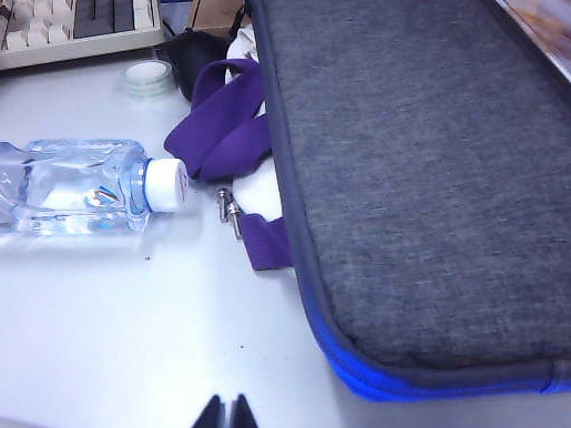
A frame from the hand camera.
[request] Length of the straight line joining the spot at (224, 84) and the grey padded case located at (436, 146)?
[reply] About 7.2 inches apart.
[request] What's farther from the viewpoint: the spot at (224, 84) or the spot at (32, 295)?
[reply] Looks like the spot at (224, 84).
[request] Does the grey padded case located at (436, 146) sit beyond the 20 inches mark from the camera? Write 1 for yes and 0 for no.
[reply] 0
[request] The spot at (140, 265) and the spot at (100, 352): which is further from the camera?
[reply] The spot at (140, 265) is more distant.
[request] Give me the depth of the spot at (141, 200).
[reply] I'd estimate 11.4 inches.
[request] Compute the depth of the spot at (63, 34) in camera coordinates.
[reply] Maybe 18.4 inches.
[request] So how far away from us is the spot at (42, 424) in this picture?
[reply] Estimated at 8.8 inches.
